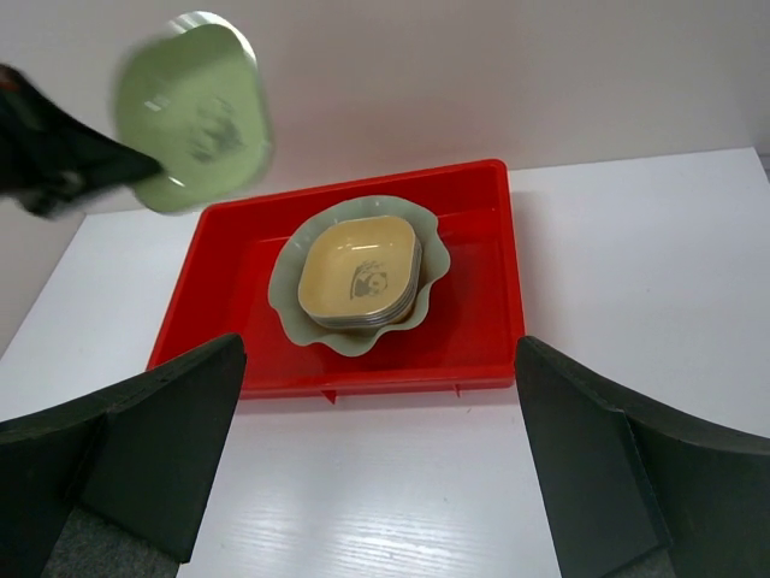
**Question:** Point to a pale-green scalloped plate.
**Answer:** (362, 342)

